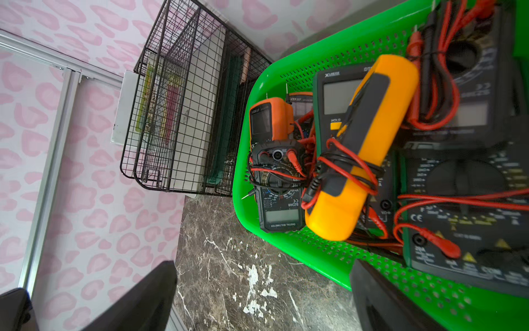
- TCP lateral offset to the green basket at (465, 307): 6.0 inches to the right.
- horizontal and vertical fingertip correction for the black multimeter at (337, 80): 3.6 inches to the right and 2.9 inches up.
- Camera frame vertical offset sign from the gripper axis for the green basket: Down.
- jaw tips to the black multimeter at (337, 80) forward along the gripper's axis: 7.4 inches.
